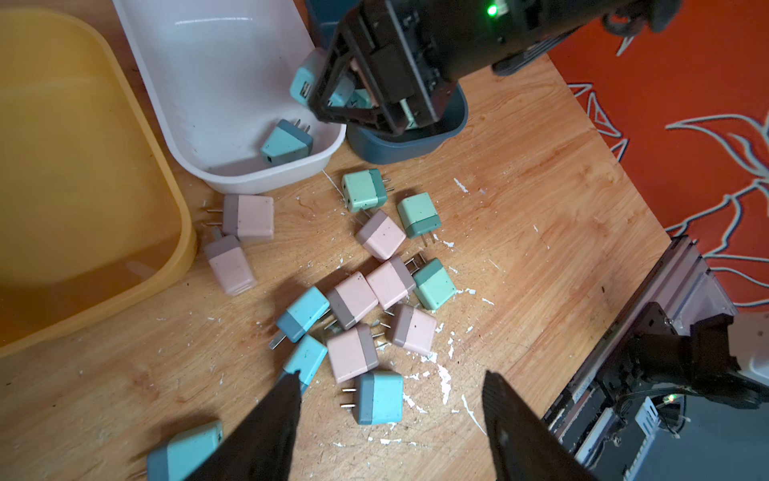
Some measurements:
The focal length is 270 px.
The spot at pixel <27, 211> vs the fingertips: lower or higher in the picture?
higher
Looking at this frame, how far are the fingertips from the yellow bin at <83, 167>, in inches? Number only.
13.6
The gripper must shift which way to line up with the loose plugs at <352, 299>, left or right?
left
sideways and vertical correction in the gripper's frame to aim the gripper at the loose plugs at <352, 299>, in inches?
1.4 to the left; 3.7 down
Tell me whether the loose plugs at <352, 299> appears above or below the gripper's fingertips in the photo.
above
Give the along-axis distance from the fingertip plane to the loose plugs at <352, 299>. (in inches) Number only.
6.2
